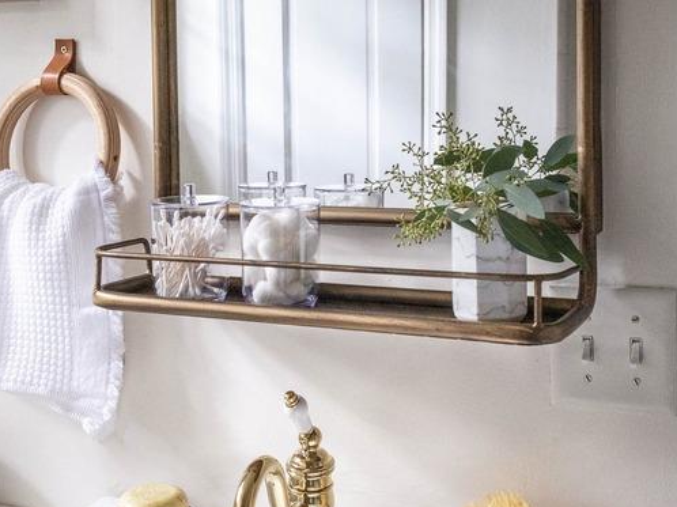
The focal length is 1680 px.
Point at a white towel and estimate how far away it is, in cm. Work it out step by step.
Location: (38, 298)
Opposite edges: (25, 178), (57, 409)
Span in the image = √((57 - 25)² + (409 - 178)²) = 233 px
Actual span ≈ 26.3 cm
Distance from the camera = focal length × actual span / span in the image = 1680 × 26.3 / 233 = 189.6 cm
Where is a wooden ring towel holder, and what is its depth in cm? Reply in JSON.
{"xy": [56, 86], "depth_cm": 186.9}
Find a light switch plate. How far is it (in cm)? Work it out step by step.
Location: (613, 351)
Opposite edges: (553, 404), (676, 301)
Span in the image = √((676 - 553)² + (404 - 301)²) = 160 px
Actual span ≈ 15.4 cm
Distance from the camera = focal length × actual span / span in the image = 1680 × 15.4 / 160 = 161.7 cm
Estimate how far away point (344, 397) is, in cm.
177.7
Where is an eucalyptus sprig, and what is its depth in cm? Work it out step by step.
Location: (487, 186)
Opposite edges: (367, 181), (577, 197)
Span in the image = √((577 - 367)² + (197 - 181)²) = 211 px
Actual span ≈ 19.5 cm
Distance from the camera = focal length × actual span / span in the image = 1680 × 19.5 / 211 = 155.3 cm
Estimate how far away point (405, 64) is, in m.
1.653
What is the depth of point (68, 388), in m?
1.895
